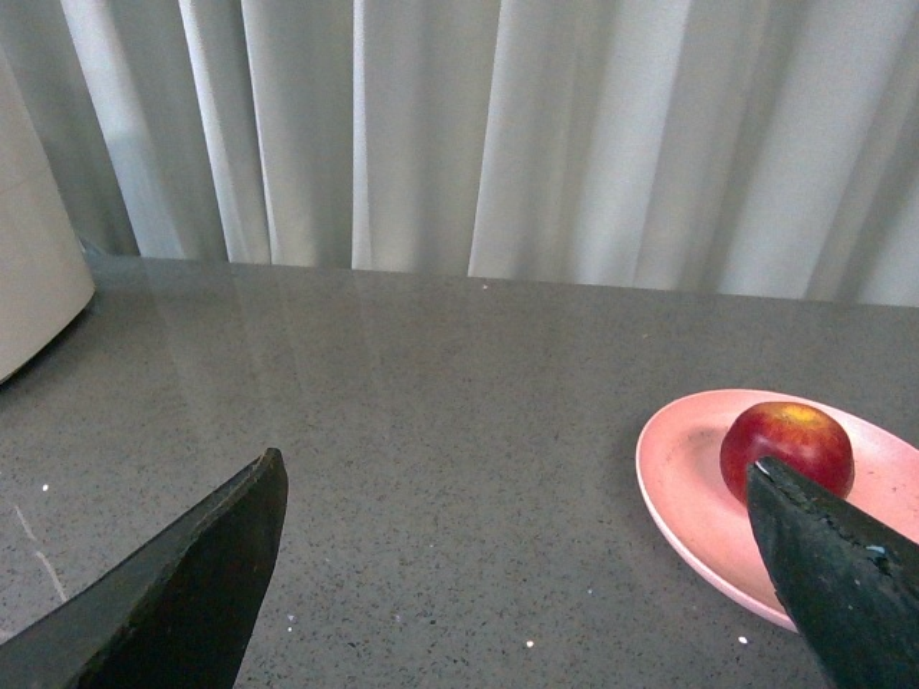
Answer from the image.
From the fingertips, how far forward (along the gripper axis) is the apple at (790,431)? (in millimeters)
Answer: Approx. 219 mm
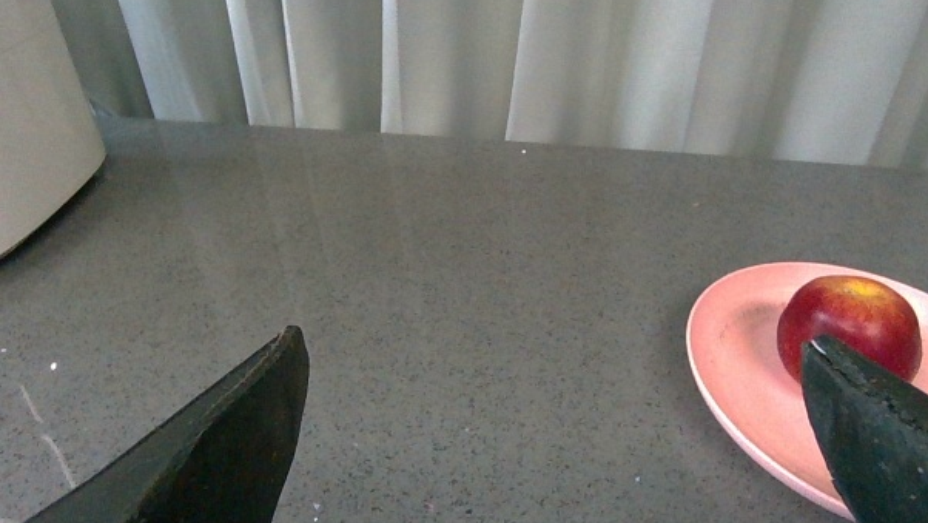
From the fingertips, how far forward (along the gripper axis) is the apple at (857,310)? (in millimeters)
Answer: Approx. 216 mm
